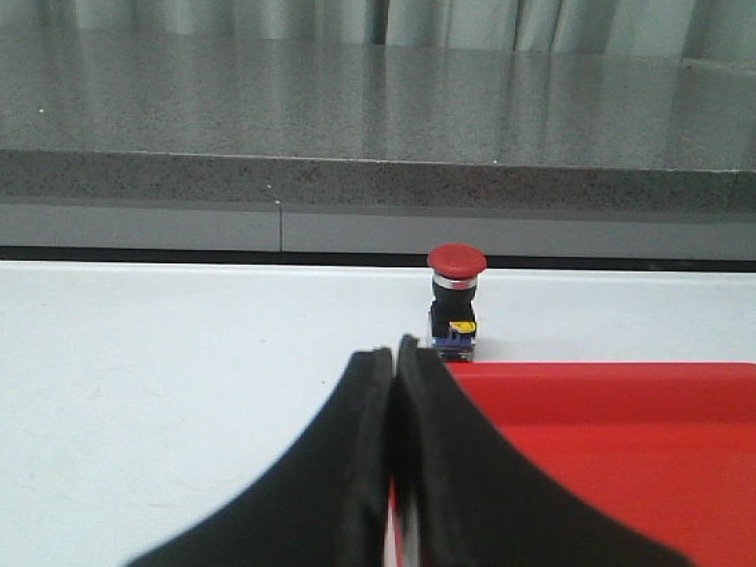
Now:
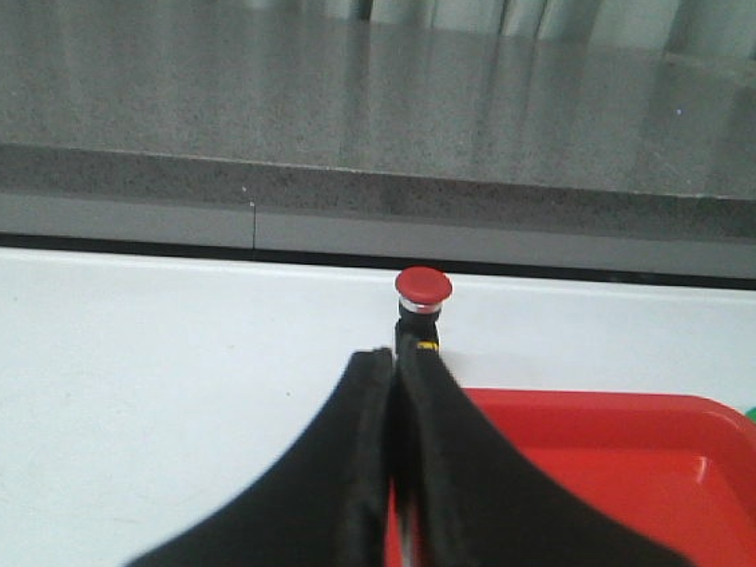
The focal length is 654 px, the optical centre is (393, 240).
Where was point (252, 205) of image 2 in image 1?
[277, 203]
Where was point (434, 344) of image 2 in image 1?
[471, 323]
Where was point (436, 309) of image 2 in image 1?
[472, 285]
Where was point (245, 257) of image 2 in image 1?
[272, 260]
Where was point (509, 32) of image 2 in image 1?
[523, 48]
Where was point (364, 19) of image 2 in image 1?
[379, 43]
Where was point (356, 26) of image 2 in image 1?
[371, 48]
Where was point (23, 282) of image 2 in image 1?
[51, 289]
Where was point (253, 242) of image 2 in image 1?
[280, 245]
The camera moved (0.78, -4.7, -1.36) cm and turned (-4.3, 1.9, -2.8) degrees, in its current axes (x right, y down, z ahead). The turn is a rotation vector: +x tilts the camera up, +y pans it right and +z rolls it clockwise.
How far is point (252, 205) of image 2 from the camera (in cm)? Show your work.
Same point in image 1: (277, 203)
Lens distortion: small
Corrected for the turn = (277, 203) rotated by (4.3, -1.9, 2.8) degrees = (257, 147)
Parallax in y = 147 − 205 = -58 px
Pixels from centre = 147 − 240 = -93 px
Depth = (focal length × move down − pixels from centre × move ahead) / parallax = (654 × (-4.7) − (-93) × (-1.36)) / (-58) = (-3073.8 − 126.48) / (-58) = -3200.28 / (-58) = 55.2 cm
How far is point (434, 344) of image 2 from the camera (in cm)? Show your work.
Same point in image 1: (471, 323)
Lens distortion: small
Corrected for the turn = (471, 323) rotated by (4.3, -1.9, 2.8) degrees = (446, 276)
Parallax in y = 276 − 344 = -68 px
Pixels from centre = 276 − 240 = 36 px
Depth = (focal length × move down − pixels from centre × move ahead) / parallax = (654 × (-4.7) − 36 × (-1.36)) / (-68) = (-3073.8 − (-48.96)) / (-68) = -3024.84 / (-68) = 44.5 cm
